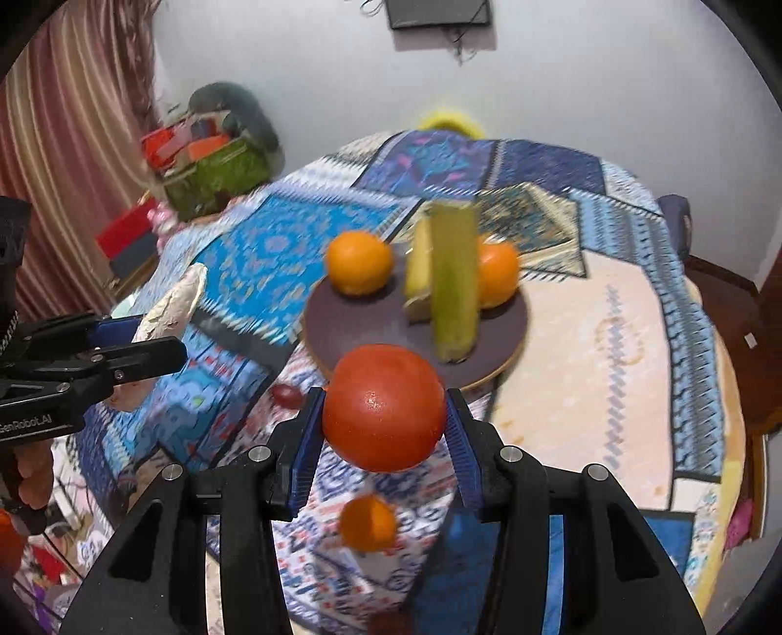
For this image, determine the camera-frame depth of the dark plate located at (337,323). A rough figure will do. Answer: 27 centimetres
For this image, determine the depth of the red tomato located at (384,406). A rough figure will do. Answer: 9 centimetres
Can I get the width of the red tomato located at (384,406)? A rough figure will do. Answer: 4 centimetres
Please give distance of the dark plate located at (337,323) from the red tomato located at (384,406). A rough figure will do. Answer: 18 centimetres
